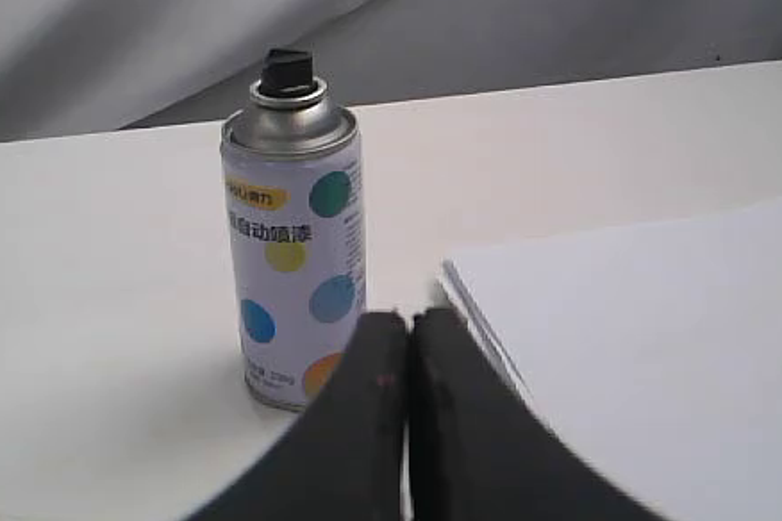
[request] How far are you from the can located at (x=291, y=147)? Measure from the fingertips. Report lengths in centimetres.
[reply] 23.5 cm
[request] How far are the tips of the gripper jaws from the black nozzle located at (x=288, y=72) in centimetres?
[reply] 24.8 cm
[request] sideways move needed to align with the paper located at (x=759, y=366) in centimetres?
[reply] Right: 16.8 cm
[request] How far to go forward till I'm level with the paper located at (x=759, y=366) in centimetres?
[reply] 26.0 cm
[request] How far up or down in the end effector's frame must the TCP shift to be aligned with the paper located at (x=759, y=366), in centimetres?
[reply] Down: 16.1 cm
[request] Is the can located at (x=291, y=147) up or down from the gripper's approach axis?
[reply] Down
